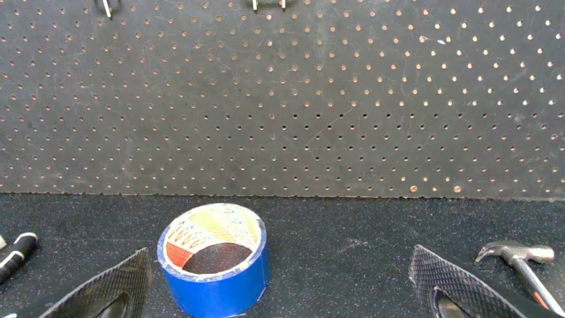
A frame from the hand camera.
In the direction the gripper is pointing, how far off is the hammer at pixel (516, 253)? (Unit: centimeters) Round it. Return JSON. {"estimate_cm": 12}
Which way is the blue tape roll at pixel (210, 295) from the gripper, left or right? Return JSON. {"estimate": "left"}
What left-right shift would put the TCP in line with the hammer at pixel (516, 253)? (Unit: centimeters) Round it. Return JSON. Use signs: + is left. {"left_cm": -21}
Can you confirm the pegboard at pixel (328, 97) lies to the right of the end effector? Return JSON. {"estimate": true}
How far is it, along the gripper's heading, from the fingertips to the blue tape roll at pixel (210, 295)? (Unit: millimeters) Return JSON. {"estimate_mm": 70}
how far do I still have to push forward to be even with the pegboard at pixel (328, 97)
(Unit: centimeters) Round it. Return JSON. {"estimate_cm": 24}
